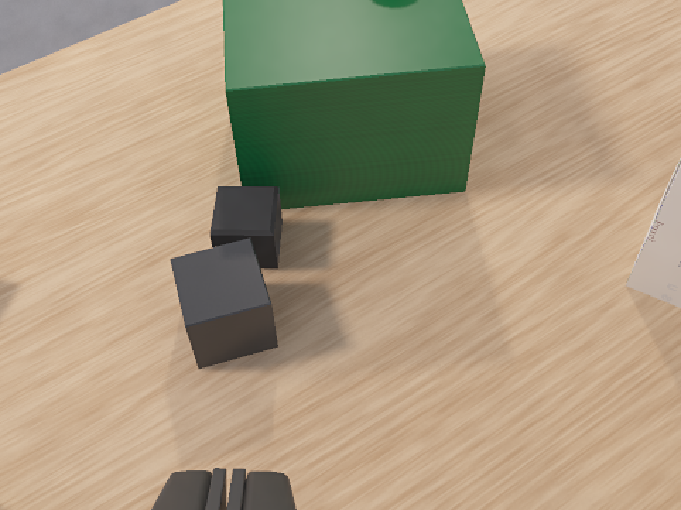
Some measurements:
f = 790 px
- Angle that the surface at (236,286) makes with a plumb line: 90°
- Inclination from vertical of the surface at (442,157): 0°
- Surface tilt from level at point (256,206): 0°
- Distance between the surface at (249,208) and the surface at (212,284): 0.04 meters
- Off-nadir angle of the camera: 36°
